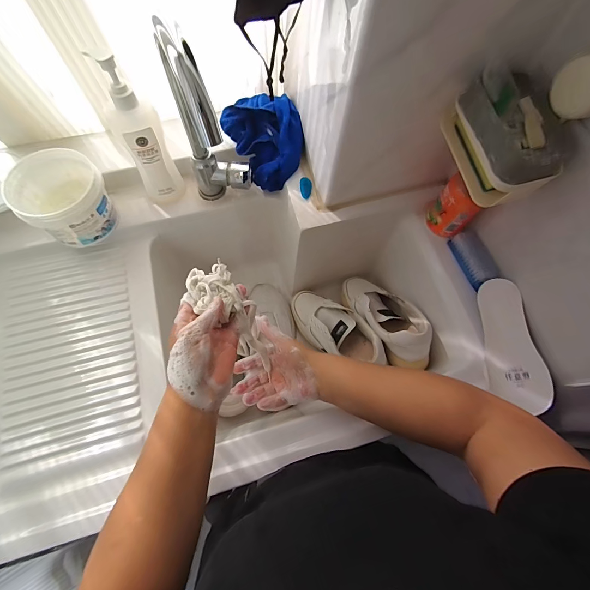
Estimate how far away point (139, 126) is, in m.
0.443
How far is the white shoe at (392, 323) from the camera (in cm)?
59.7
